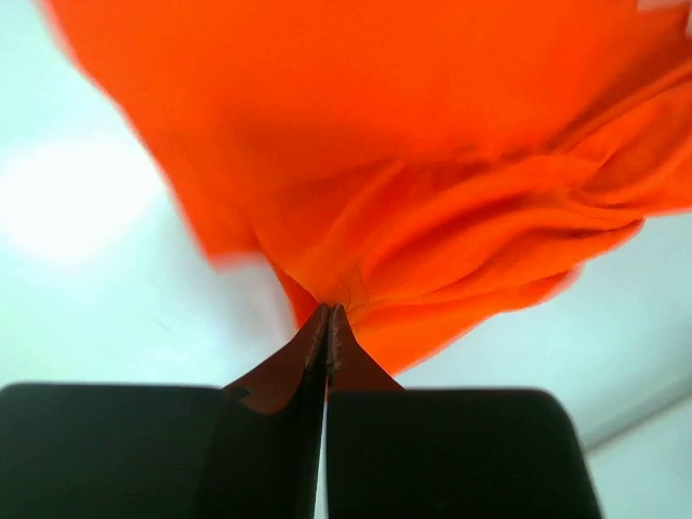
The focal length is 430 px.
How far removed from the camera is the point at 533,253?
0.315 metres

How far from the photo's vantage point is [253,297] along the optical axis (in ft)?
1.063

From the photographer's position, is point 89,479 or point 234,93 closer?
point 89,479

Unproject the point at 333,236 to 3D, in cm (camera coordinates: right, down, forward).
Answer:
(-0.8, -1.8, 28.1)

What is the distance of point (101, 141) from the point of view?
267 millimetres

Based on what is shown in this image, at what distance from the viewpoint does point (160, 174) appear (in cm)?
28.3

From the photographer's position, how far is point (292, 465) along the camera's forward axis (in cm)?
5.7

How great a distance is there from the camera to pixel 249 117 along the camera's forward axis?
0.258 meters

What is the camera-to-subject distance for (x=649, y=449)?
519 millimetres

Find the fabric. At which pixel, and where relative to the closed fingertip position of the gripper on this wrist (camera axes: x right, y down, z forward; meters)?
(434, 195), offset (0.065, -0.063, 0.136)

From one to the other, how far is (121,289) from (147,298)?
1.8 centimetres

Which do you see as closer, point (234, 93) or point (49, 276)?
point (234, 93)

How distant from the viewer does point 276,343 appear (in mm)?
340

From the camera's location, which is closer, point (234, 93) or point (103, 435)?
point (103, 435)

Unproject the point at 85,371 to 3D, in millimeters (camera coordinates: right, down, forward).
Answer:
(-187, 78, 303)

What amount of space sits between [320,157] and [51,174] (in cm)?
17.0

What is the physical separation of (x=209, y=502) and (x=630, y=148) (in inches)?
14.15

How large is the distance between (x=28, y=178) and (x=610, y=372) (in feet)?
1.841
